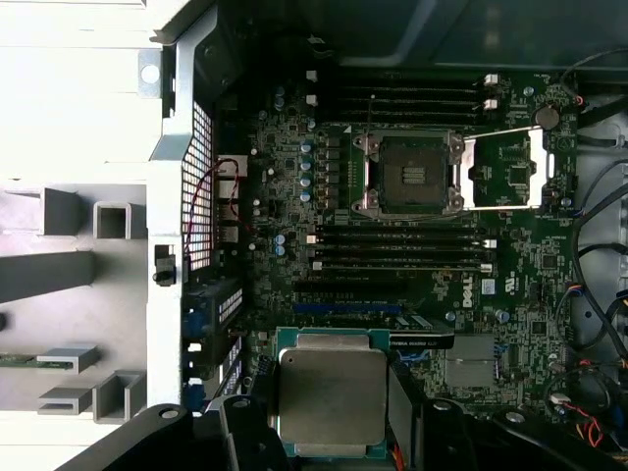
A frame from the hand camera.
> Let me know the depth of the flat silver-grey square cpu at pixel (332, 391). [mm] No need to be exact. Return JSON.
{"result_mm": 154}
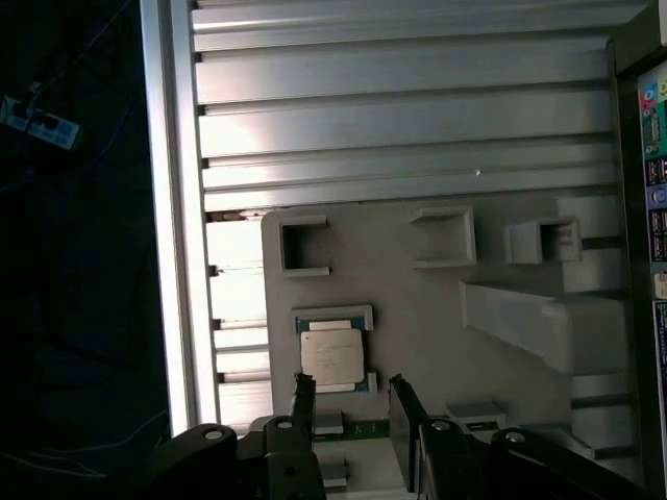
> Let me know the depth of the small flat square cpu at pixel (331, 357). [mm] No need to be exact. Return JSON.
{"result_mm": 283}
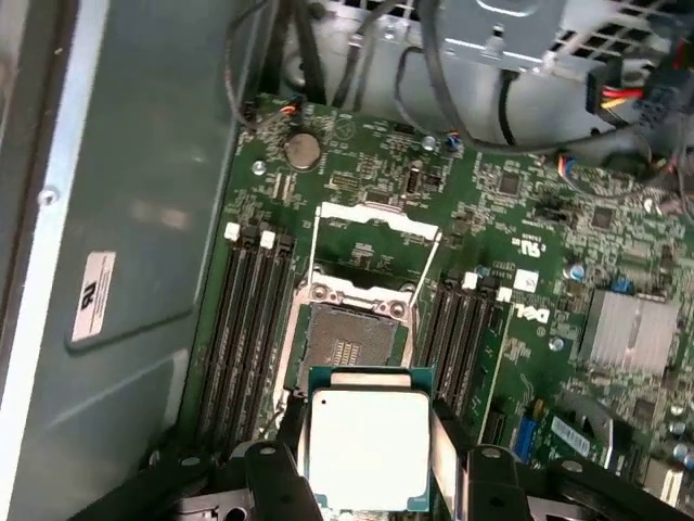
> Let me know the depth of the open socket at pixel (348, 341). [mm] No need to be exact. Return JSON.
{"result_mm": 256}
